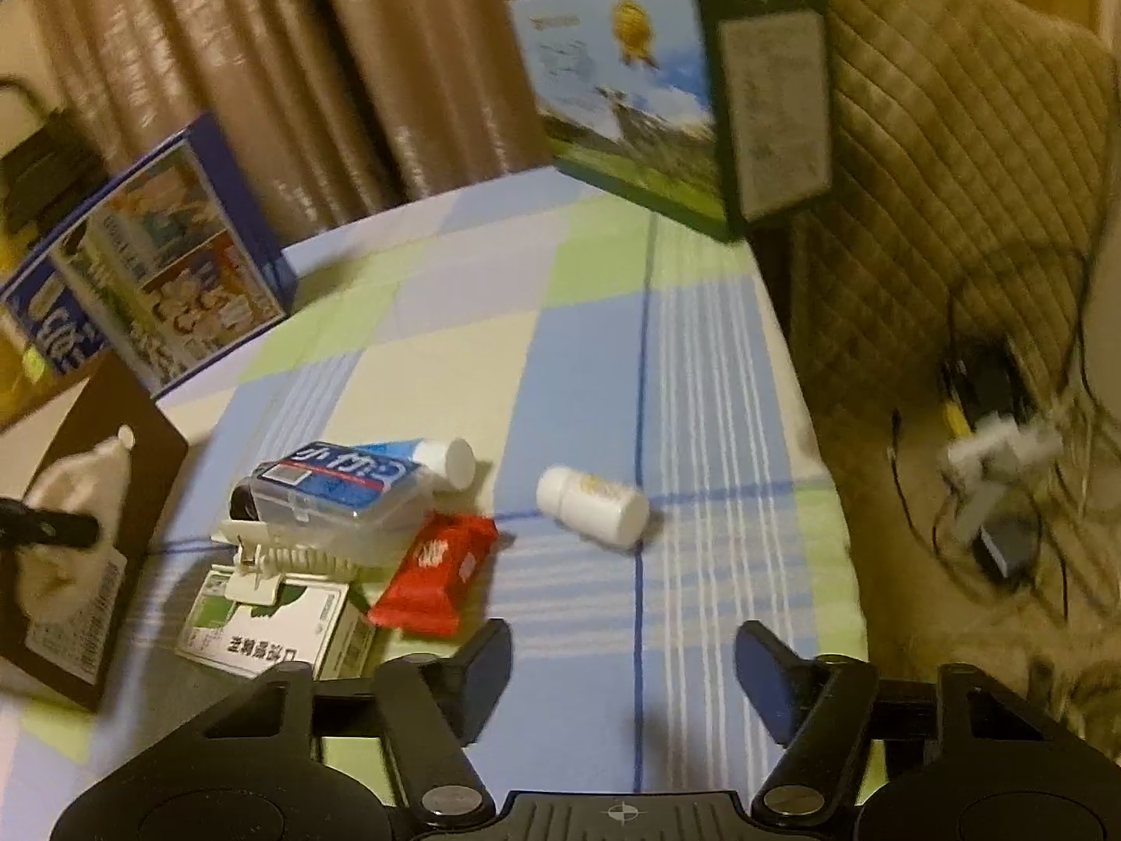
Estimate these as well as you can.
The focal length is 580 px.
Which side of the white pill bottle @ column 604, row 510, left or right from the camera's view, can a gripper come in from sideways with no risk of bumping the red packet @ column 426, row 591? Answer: right
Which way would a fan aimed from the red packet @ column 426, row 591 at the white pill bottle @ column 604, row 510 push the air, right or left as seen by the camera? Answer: right
